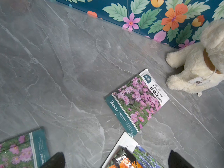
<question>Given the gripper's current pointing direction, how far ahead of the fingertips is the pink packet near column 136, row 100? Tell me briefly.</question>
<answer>About 7.9 in.</answer>
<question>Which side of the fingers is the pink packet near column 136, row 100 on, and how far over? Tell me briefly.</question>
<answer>Close to 1.9 in to the right.</answer>
